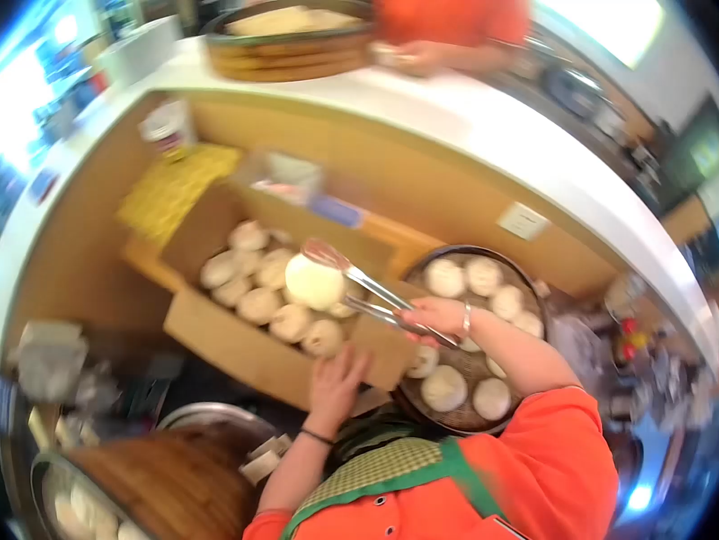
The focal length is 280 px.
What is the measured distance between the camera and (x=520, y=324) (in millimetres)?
539

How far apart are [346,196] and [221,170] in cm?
32.6

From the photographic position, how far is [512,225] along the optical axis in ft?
1.73

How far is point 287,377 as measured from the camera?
452 millimetres

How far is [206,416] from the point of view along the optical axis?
1.875 ft

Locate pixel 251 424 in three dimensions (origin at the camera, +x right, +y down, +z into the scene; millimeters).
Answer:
(-274, 391, 582)

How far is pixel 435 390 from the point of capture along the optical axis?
18.64 inches

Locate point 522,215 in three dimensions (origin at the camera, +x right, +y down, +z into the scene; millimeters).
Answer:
(338, -115, 490)

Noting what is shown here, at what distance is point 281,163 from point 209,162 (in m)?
0.19

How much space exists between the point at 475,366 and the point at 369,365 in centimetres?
25.8

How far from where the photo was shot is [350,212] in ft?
2.22

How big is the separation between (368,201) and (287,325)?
0.36m

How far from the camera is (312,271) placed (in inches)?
13.60

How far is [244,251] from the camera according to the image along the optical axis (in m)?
0.57

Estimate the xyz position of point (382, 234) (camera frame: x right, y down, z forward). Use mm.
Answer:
(58, -90, 701)

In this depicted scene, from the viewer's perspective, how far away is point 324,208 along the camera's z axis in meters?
0.65
